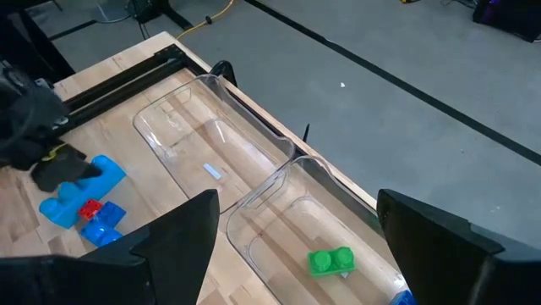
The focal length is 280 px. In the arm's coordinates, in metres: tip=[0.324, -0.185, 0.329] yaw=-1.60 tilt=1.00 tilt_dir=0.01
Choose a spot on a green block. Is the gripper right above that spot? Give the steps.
Green block: at (330, 262)
Going straight down, the gripper lands: below the picture
Offset right in the picture ≈ 0.047 m
Offset up in the picture ≈ 0.056 m
Picture right, in the arm's axes = (cos(yaw), sin(yaw)) = (cos(-1.60), sin(-1.60)) = (-0.029, -1.000)
Picture up, in the arm's axes = (-sin(yaw), cos(yaw)) = (1.000, -0.029)
Move = offset right × picture right + offset up × picture up = 0.047 × (-0.029, -1.000) + 0.056 × (1.000, -0.029) = (0.055, -0.049) m
New position = tip + move = (0.324, -0.185) + (0.055, -0.049) = (0.379, -0.234) m
Distance to move = √(0.055² + (-0.049)²) = 0.074 m
Lined up (within 0.02 m)? 0.074 ≥ 0.02, so no
